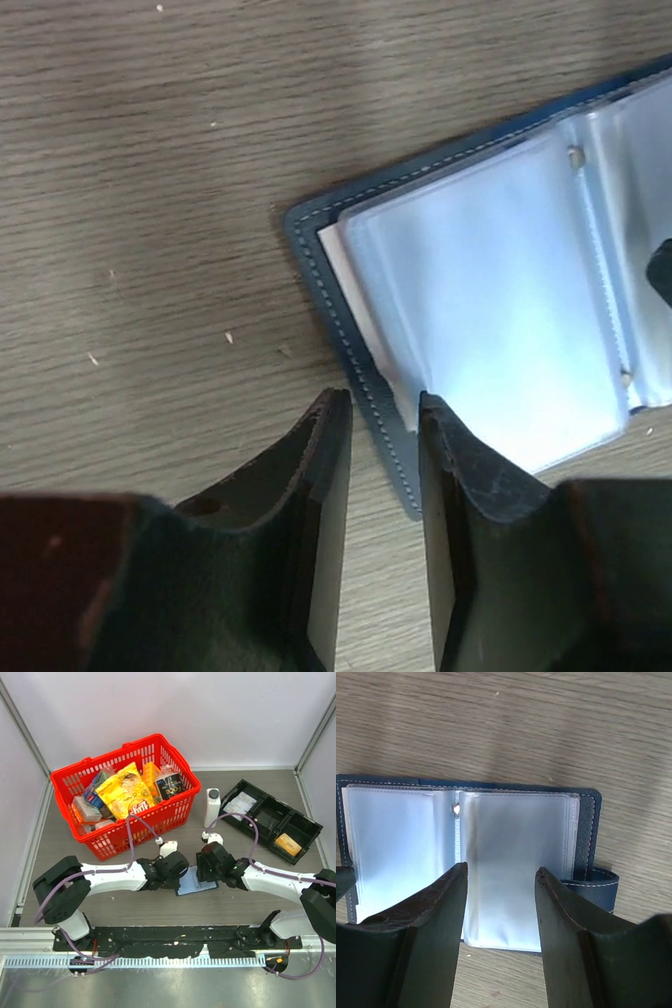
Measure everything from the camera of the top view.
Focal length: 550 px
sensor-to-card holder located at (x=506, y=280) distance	15.1 centimeters
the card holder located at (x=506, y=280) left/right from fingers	3.4 centimeters to the right
